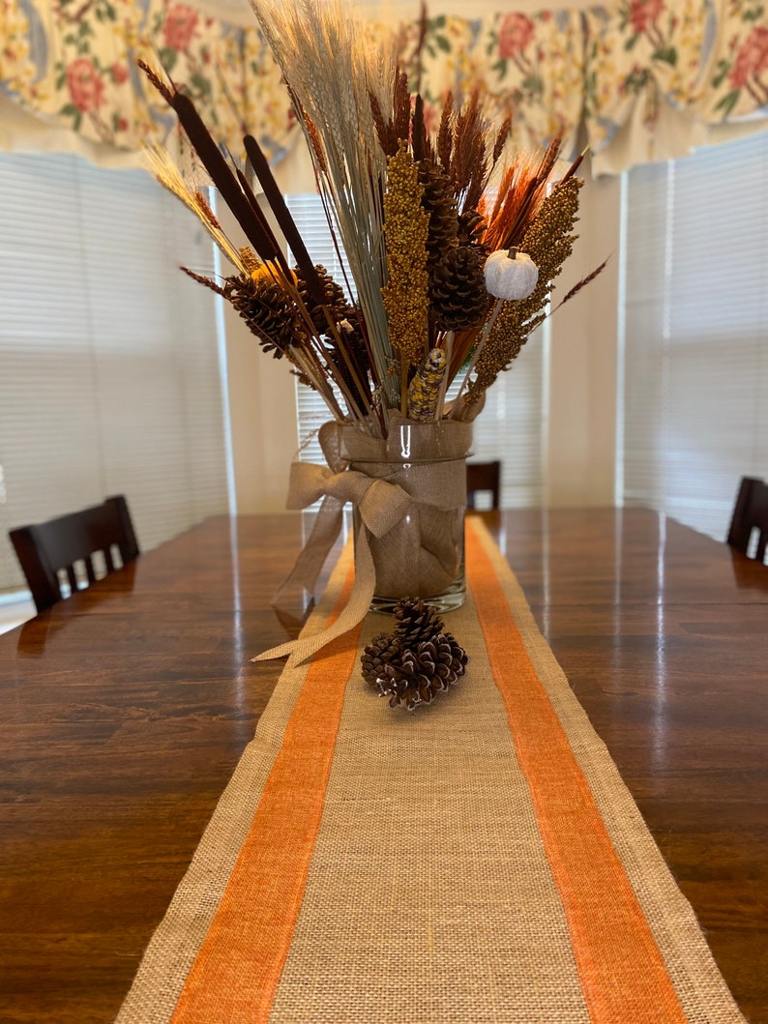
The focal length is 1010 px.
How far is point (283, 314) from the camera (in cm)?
95.5
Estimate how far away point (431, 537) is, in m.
1.017
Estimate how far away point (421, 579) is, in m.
1.032
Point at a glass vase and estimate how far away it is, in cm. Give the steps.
Location: (426, 513)
Edge pixels: (409, 421), (426, 603)
Span in pixels = sqrt((426 - 409)**2 + (603 - 421)**2) = 183 px
Actual span ~ 18.4 cm
Depth = focal length * actual span / span in pixels = 1010 * 18.4 / 183 = 101.6 cm
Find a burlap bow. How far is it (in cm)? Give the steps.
Location: (369, 508)
Edge pixels: (263, 659), (421, 426)
Span in pixels = sqrt((421 - 263)**2 + (659 - 426)**2) = 282 px
Actual span ~ 28.3 cm
Depth = focal length * actual span / span in pixels = 1010 * 28.3 / 282 = 101.4 cm
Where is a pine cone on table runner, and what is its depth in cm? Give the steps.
Location: (414, 658)
Edge pixels: (389, 705), (437, 618)
Span in pixels = sqrt((437 - 389)**2 + (705 - 618)**2) = 99 px
Actual span ~ 8.3 cm
Depth = focal length * actual span / span in pixels = 1010 * 8.3 / 99 = 84.7 cm
